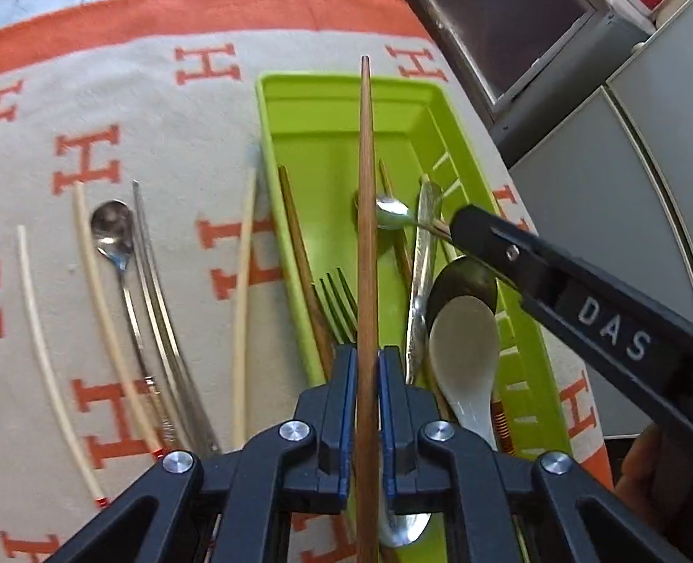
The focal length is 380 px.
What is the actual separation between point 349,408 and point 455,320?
114 millimetres

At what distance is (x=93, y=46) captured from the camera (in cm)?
20.4

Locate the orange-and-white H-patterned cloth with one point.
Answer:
(38, 142)

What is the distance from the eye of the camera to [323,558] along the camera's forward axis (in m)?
0.157

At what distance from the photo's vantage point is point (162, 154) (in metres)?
0.198

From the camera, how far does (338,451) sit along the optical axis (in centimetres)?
7.7

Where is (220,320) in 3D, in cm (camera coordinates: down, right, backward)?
(2.0, -6.3, -18.3)

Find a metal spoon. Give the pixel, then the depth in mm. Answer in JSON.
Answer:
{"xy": [113, 234], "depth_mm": 171}

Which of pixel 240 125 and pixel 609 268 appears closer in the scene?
pixel 240 125

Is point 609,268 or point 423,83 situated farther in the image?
point 609,268

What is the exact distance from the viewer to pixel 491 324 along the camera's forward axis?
7.45 inches

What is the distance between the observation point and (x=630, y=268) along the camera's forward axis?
0.457m

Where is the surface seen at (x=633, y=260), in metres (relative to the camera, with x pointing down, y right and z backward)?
(-0.024, 0.426, -0.450)

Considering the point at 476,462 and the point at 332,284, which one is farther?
the point at 332,284

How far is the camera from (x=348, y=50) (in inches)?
10.56

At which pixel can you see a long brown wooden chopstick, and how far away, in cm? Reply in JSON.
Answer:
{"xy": [367, 209], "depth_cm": 14.3}

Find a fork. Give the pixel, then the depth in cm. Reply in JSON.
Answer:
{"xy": [338, 297], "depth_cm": 19.7}

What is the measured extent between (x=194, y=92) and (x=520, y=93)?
1.940 ft

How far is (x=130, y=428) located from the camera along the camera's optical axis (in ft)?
0.503

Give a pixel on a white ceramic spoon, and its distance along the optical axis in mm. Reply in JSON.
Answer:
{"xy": [462, 347], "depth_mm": 190}

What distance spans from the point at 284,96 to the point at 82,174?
0.429ft

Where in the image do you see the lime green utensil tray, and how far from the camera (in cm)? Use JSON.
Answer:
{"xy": [316, 110], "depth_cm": 21.2}

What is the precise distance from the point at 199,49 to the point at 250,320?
0.664ft
